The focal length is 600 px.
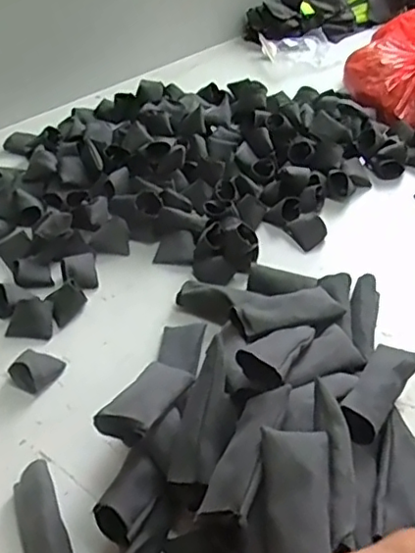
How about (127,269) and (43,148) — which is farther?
(43,148)

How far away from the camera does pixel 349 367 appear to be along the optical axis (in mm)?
513

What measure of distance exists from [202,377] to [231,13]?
900mm

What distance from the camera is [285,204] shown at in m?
0.708

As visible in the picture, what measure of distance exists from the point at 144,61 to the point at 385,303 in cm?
78.2

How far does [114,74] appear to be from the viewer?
1.164 meters

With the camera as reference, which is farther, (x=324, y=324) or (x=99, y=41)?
(x=99, y=41)

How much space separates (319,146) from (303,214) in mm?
113

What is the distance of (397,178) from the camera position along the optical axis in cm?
78.1

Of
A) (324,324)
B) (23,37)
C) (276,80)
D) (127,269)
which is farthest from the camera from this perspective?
(23,37)

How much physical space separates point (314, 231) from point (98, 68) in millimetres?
682

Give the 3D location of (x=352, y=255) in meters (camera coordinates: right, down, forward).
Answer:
(0.164, -0.024, 0.666)

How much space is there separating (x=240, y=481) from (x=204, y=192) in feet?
1.359

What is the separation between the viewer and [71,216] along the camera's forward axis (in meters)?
0.653

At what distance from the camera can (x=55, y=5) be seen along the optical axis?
108.2 cm

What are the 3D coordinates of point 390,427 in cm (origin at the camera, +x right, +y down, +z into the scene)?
(13.8, 11.3, 45.6)

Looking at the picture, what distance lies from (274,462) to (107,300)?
30.9 cm

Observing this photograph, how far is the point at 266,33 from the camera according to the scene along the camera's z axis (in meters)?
1.034

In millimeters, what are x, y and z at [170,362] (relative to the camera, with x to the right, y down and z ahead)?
(-32, 74, 541)

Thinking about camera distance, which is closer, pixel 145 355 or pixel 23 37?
pixel 145 355

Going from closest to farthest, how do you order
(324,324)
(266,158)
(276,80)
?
(324,324) < (266,158) < (276,80)

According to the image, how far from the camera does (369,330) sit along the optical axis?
22.63 inches

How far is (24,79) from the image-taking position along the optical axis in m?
1.115
